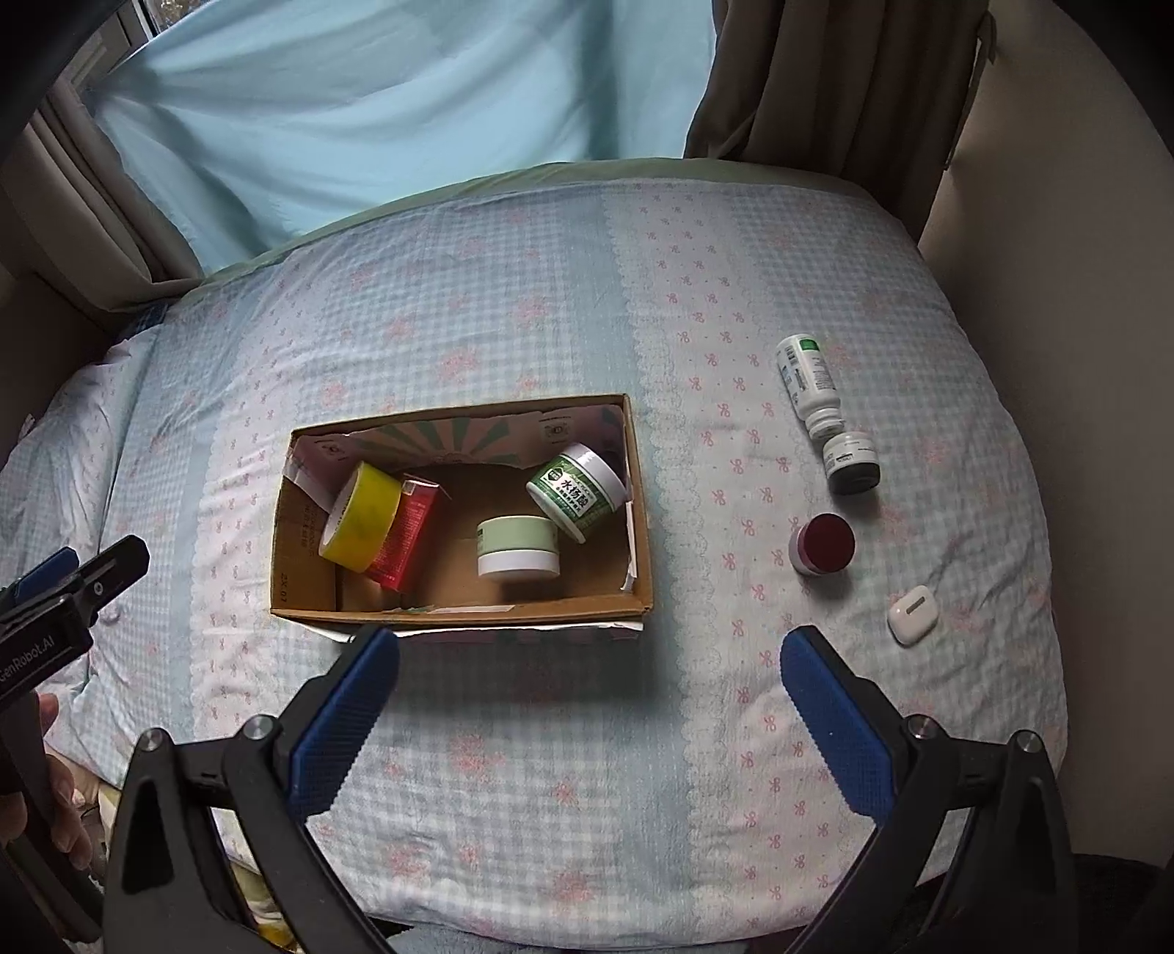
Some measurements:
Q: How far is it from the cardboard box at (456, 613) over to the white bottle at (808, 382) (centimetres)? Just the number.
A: 37.2
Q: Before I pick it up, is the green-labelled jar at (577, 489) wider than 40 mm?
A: Yes
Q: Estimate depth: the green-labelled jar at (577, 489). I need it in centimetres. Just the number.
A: 34.7
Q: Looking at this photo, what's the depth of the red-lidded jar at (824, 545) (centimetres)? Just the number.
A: 34.6
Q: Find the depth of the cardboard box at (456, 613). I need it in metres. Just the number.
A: 0.305
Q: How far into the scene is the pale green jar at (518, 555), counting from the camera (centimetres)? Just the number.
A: 33.9
